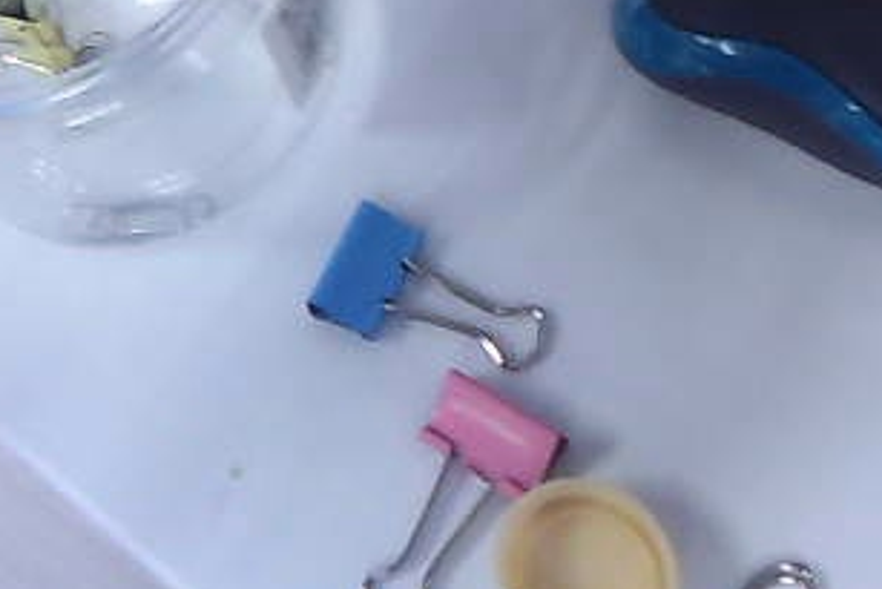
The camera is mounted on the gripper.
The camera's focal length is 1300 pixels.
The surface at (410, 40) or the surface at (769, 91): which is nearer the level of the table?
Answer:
The surface at (410, 40)
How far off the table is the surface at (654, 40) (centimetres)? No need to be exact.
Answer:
2 centimetres
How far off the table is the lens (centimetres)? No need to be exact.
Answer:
26 centimetres
